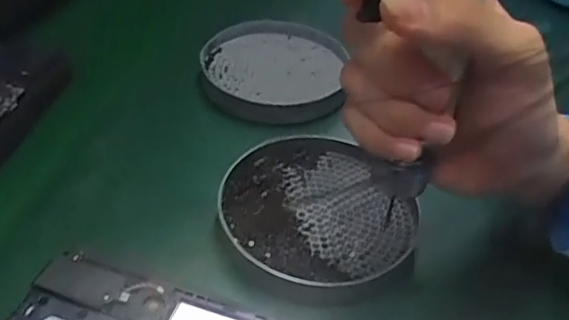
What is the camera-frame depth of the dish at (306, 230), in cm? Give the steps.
Edge pixels: (218, 220), (419, 220)
Actual size across the view: about 11.6 cm
Size in pixels = 419 - 218 = 201 px
Focal length: about 570 px
Depth = focal length * actual size / size in pixels = 570 * 11.6 / 201 = 32.9 cm
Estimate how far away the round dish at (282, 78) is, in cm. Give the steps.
Edge pixels: (199, 56), (349, 56)
Actual size across the view: about 11.8 cm
Size in pixels = 349 - 199 = 150 px
Depth = focal length * actual size / size in pixels = 570 * 11.8 / 150 = 44.8 cm
